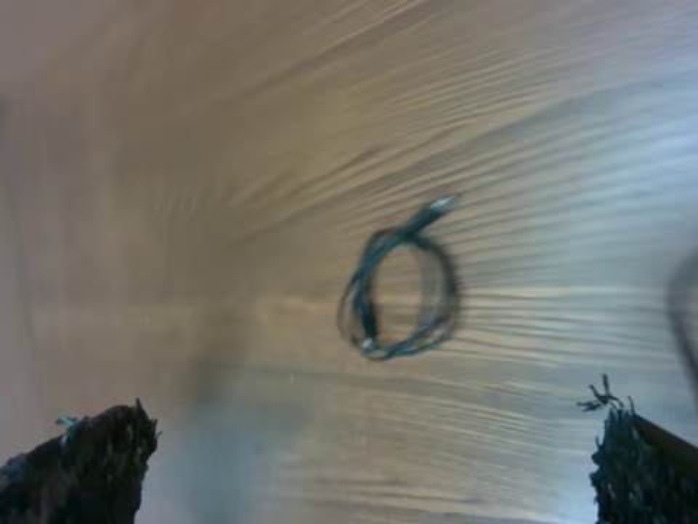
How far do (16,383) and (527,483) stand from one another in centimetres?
95.4

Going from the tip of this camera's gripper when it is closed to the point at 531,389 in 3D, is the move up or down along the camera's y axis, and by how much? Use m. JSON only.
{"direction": "down", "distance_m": 0.055}

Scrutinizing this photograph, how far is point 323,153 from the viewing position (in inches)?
16.59

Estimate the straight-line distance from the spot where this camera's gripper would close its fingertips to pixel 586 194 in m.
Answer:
0.250

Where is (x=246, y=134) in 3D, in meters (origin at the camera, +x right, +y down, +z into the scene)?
(-0.103, -0.129, 0.484)

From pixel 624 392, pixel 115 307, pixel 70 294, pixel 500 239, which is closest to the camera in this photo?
pixel 624 392

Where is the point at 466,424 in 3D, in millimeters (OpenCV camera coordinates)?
(90, 125, 357)

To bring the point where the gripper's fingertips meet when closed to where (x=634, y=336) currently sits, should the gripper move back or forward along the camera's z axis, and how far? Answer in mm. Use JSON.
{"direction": "forward", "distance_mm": 181}

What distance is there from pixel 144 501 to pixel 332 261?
21.51 inches

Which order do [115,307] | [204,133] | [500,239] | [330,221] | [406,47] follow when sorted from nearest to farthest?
[500,239] < [406,47] < [330,221] < [204,133] < [115,307]

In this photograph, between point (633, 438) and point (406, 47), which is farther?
point (406, 47)

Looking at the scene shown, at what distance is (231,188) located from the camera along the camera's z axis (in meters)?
0.508

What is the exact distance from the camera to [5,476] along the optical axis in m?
0.066

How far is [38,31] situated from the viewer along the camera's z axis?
783 mm

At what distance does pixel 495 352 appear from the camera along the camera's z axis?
336mm

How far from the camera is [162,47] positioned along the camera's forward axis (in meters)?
0.564

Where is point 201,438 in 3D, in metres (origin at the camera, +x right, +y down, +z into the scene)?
(-0.183, 0.221, 0.602)

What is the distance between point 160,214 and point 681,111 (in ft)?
1.810

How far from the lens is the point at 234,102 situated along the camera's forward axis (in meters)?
0.492

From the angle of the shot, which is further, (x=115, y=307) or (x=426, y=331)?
(x=115, y=307)

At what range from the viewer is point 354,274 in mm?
413

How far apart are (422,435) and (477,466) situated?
0.165ft

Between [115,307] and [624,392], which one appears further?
[115,307]

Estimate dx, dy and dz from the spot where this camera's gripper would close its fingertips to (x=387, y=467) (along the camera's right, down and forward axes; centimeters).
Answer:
(2.8, 14.7, 31.8)

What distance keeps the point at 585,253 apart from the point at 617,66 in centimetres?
11.3

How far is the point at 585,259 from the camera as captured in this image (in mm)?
289

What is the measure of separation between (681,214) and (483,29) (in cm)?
17.6
